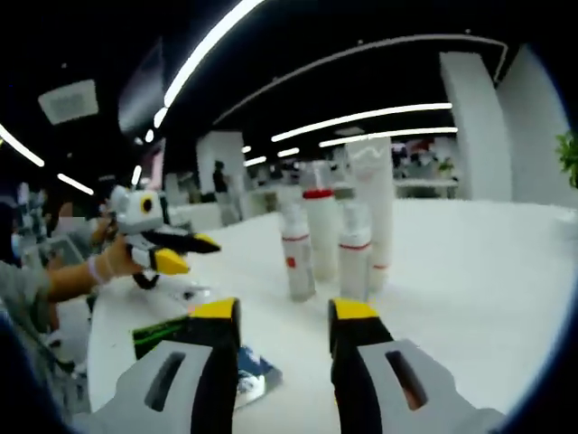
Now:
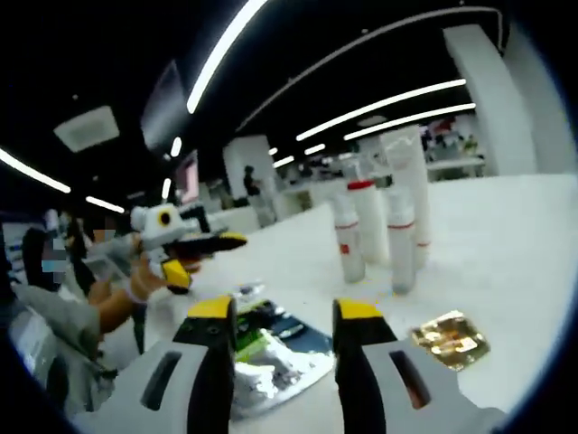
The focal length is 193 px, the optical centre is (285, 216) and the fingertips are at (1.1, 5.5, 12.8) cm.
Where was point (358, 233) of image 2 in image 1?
[307, 247]
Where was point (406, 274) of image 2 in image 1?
[357, 296]
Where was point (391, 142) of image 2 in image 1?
[358, 151]
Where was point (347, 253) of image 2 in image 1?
[293, 267]
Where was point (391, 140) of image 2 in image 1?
[358, 149]
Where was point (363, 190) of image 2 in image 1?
[320, 200]
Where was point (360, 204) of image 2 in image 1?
[315, 215]
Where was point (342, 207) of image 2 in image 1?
[294, 217]
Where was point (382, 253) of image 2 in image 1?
[333, 271]
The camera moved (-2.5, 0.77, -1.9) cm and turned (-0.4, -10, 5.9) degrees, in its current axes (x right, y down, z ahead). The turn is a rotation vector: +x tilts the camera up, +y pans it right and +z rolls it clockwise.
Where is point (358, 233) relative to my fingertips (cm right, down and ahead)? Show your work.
Same point in image 1: (307, 247)
Lens distortion: too large to triangulate
Depth ≈ 23.2 cm
Right of the camera ≈ 9.2 cm
Down from the camera ≈ 2.2 cm
Offset = (right, down, depth) − fingertips = (9.2, 2.2, 23.2) − (1.1, 5.5, 12.8) = (8.1, -3.3, 10.4) cm
Between the fingers? no
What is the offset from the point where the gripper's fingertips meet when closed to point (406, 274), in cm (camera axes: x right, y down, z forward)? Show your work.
Same point in image 1: (357, 296)
Lens distortion: too large to triangulate
Depth ≈ 17.2 cm
Right of the camera ≈ 13.1 cm
Down from the camera ≈ 6.3 cm
Offset = (right, down, depth) − fingertips = (13.1, 6.3, 17.2) − (1.1, 5.5, 12.8) = (12.0, 0.8, 4.4) cm
Between the fingers? no
